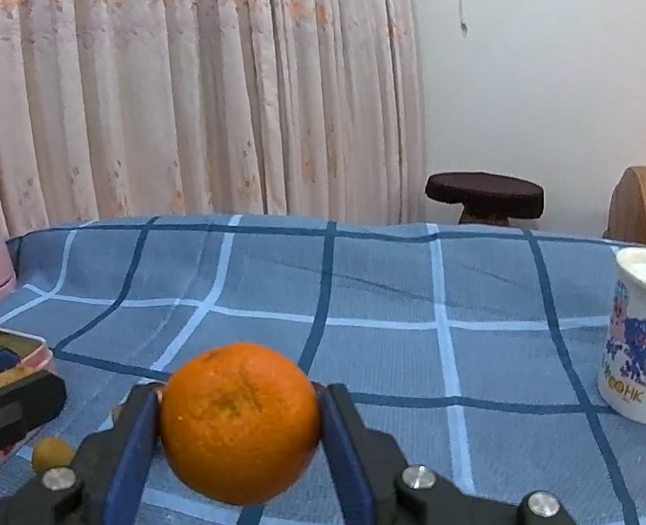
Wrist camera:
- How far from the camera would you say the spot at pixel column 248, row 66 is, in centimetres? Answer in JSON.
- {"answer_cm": 149.1}
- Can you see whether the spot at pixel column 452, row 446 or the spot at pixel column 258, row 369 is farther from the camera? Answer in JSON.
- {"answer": "spot at pixel column 452, row 446"}
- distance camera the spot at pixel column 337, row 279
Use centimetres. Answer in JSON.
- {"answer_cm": 40.9}
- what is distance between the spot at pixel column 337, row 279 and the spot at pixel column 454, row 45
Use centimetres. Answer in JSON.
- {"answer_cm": 242.8}
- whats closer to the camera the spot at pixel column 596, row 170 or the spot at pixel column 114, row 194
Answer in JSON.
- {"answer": "spot at pixel column 114, row 194"}
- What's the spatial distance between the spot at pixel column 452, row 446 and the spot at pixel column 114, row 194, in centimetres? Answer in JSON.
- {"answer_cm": 121.2}
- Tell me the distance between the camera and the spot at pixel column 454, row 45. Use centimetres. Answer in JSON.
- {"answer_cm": 229.1}
